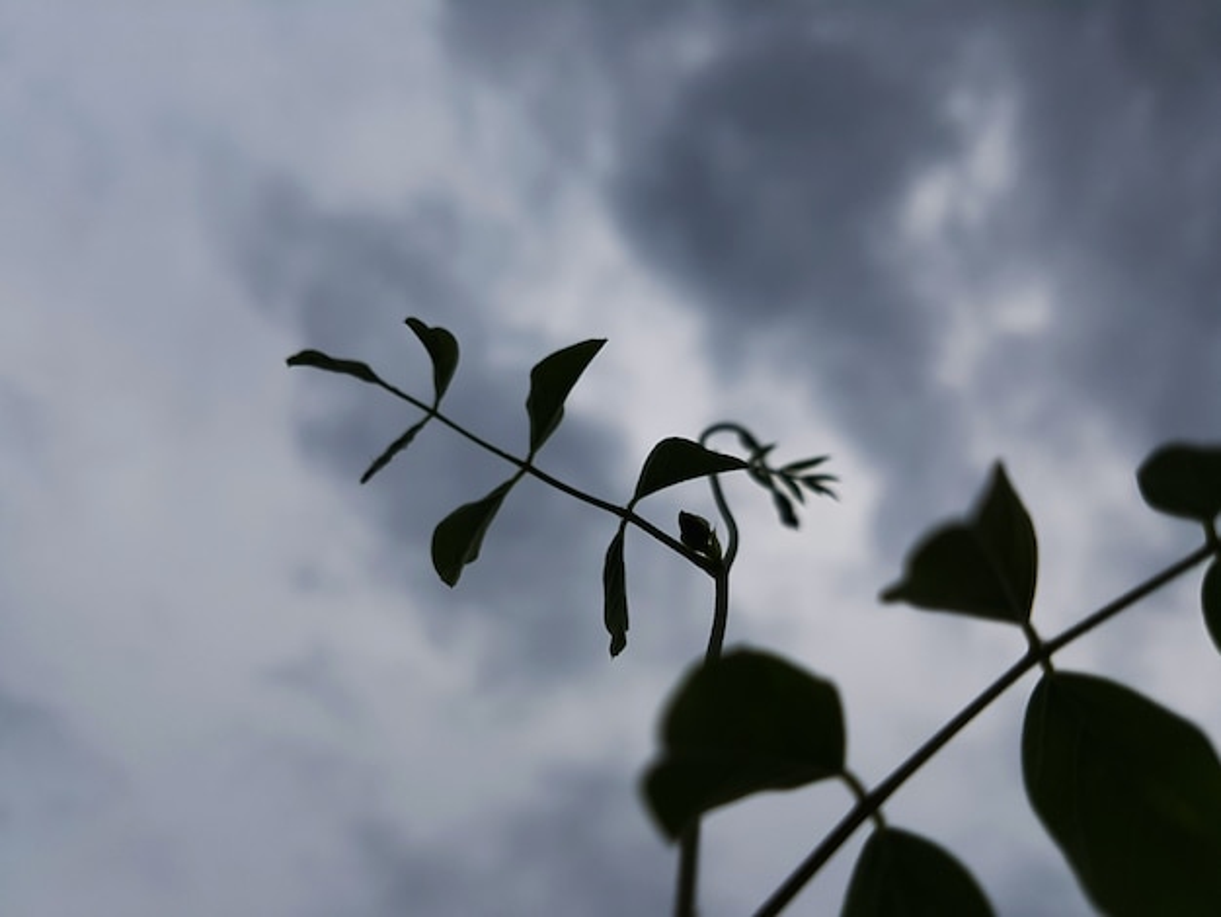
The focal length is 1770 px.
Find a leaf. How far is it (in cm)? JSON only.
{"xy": [742, 736], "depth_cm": 24.9}
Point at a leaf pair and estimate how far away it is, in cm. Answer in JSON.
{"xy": [543, 426], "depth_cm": 36.9}
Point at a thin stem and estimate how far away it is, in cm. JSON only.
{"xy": [554, 480], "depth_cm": 35.8}
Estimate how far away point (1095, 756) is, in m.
0.263
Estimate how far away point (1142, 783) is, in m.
0.260
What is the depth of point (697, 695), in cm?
24.4
